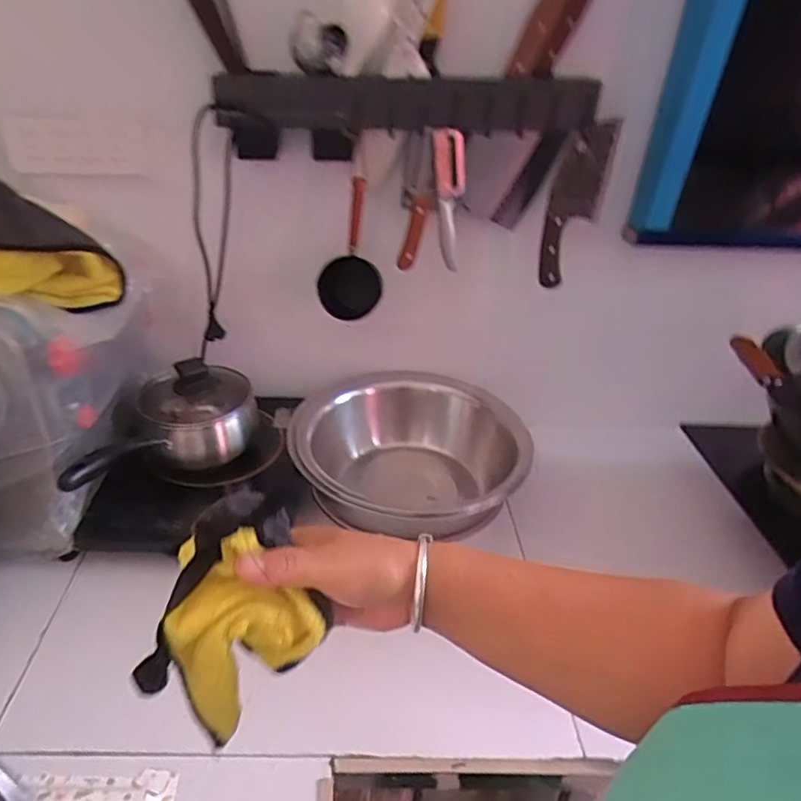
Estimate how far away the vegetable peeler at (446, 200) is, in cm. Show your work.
Endpoints: (447, 127), (456, 271)
True size: about 20.2 cm
Apparent size = sqrt((456 - 447)^2 + (271 - 127)^2) = 144 px
Focal length: about 600 px
Distance = focal length * true size / apparent size = 600 * 20.2 / 144 = 84.2 cm
